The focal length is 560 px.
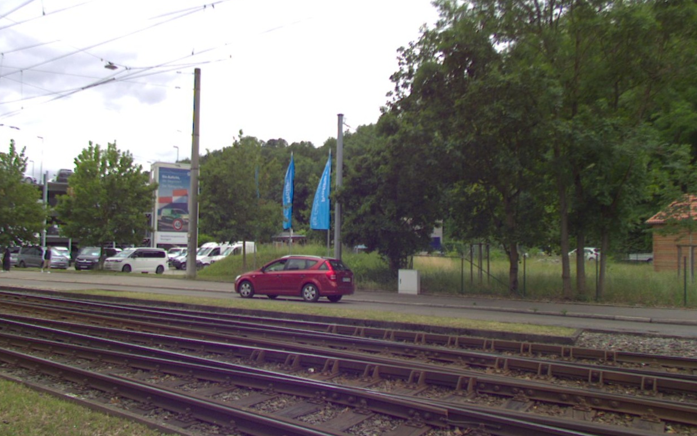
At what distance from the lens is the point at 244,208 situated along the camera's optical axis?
92.9 feet

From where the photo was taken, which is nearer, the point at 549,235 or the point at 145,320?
the point at 145,320

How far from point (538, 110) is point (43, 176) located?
55.4 m

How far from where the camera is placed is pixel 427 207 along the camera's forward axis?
22.8 m

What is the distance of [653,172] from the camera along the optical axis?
19.8 metres

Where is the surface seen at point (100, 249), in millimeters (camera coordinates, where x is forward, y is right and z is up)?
(35051, -16165, -1967)

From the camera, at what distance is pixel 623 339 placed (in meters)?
10.5

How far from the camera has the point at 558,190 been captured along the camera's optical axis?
2298 cm

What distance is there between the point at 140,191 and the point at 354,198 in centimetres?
1749

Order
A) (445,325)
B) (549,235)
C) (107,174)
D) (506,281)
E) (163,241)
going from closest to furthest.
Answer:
(445,325), (549,235), (506,281), (107,174), (163,241)

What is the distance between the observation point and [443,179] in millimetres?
20314

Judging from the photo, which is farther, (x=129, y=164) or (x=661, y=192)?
(x=129, y=164)

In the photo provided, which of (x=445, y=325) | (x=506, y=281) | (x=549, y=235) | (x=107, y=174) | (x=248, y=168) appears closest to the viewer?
(x=445, y=325)

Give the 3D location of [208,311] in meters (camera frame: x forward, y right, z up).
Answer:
(13.79, -3.53, -2.30)

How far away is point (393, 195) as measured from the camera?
24510mm

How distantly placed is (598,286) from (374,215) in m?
8.60

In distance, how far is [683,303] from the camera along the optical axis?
1921 centimetres

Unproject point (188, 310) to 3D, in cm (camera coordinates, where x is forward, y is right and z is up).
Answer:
(1401, -411, -231)

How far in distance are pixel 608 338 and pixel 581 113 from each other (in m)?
12.4

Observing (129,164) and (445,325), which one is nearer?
(445,325)

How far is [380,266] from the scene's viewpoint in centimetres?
3126

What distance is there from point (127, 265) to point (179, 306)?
26421mm

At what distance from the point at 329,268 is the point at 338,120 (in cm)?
992
